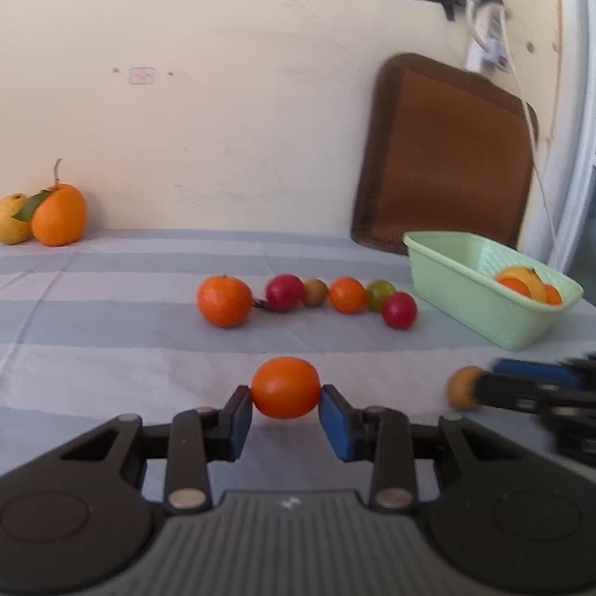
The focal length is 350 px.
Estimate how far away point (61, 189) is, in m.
0.35
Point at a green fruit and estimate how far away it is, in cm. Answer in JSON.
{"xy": [381, 294], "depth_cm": 28.4}
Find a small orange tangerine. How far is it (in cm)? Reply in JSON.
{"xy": [285, 387], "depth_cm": 14.3}
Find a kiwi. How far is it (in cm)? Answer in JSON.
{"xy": [316, 292], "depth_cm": 28.1}
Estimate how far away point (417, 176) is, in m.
0.50
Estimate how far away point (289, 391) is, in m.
0.14
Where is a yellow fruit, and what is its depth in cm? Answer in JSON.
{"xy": [10, 220], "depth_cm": 32.5}
